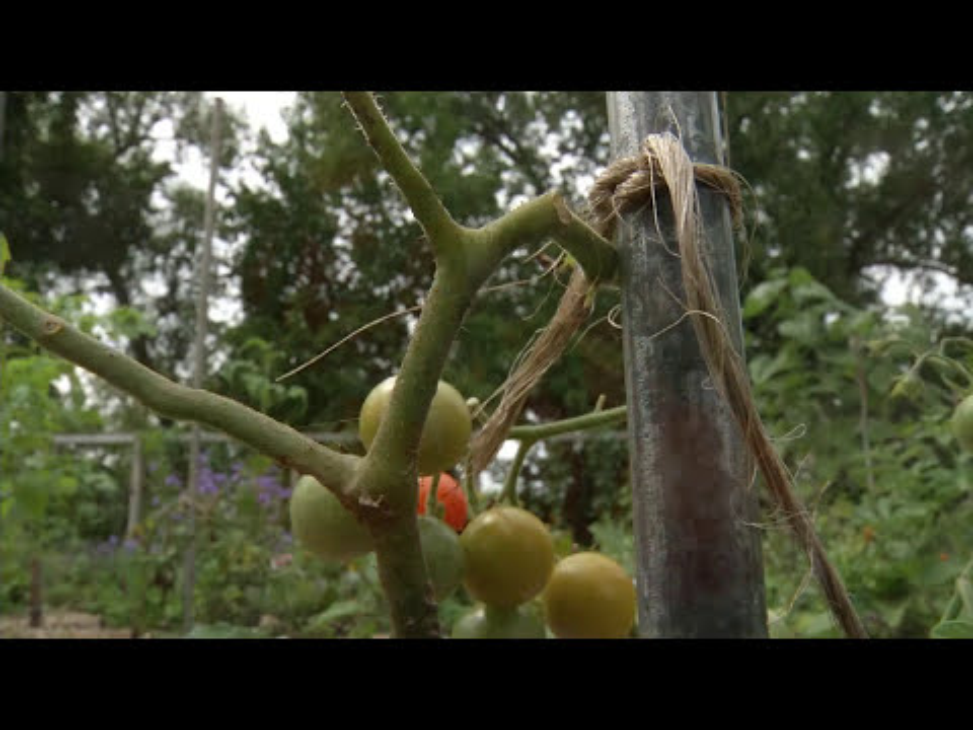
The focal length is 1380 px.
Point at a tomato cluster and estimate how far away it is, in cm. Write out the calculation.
Pixel: (477, 544)
Opposite edges: (303, 479), (627, 633)
Size in the image = √((627 − 303)² + (633 − 479)²) = 359 px
Real size ≈ 11.4 cm
Depth = focal length × real size ÷ size in the image = 1380 × 11.4 ÷ 359 = 43.8 cm
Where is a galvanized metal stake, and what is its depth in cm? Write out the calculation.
Pixel: (682, 404)
Opposite edges: (657, 92), (702, 635)
Size in the image = √((702 − 657)² + (635 − 92)²) = 545 px
Real size ≈ 14.7 cm
Depth = focal length × real size ÷ size in the image = 1380 × 14.7 ÷ 545 = 37.2 cm
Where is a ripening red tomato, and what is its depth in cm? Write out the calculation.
Pixel: (446, 499)
Opposite edges: (426, 477), (465, 526)
Size in the image = √((465 − 426)² + (526 − 477)²) = 63 px
Real size ≈ 2.1 cm
Depth = focal length × real size ÷ size in the image = 1380 × 2.1 ÷ 63 = 46.0 cm
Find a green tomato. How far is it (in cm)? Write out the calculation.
Pixel: (434, 430)
Opposite edges: (361, 404), (469, 441)
Size in the image = √((469 − 361)² + (441 − 404)²) = 114 px
Real size ≈ 3.3 cm
Depth = focal length × real size ÷ size in the image = 1380 × 3.3 ÷ 114 = 39.9 cm
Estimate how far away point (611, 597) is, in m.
0.44
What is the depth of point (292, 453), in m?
0.34
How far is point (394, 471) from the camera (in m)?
0.34
